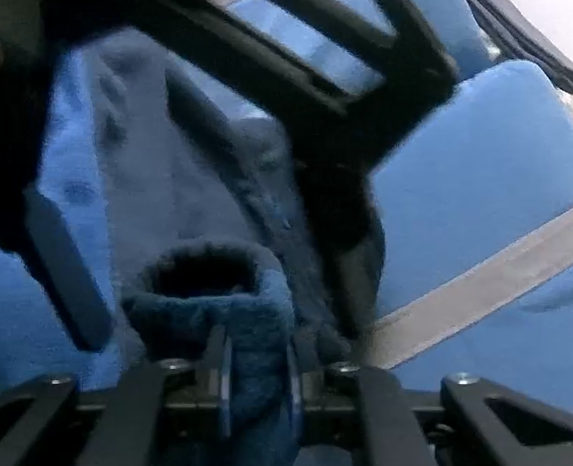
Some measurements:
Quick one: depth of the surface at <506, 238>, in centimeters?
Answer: Close to 47.6 centimeters.
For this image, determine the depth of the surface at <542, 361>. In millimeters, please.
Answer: Maybe 455 millimeters.
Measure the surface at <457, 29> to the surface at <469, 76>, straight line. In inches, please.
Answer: That's roughly 2.1 inches.
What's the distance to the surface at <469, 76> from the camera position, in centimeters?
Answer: Depth: 54.6 centimeters.
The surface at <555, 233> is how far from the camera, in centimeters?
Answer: The surface at <555, 233> sits about 47.2 centimeters away.
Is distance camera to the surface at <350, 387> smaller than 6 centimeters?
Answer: nope
